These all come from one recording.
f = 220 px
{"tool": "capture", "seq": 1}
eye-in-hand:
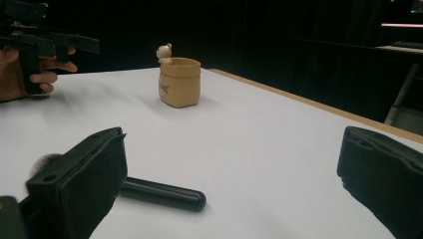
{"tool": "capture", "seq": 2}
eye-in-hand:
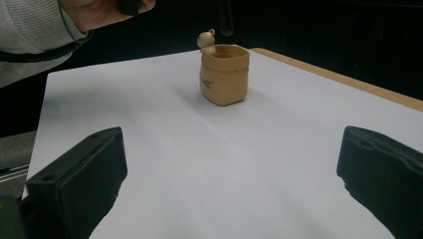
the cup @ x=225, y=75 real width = 8 centimetres
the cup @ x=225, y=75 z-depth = 32 centimetres
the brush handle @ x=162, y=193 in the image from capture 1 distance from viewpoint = 18 centimetres
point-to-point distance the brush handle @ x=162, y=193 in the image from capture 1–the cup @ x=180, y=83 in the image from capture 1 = 23 centimetres
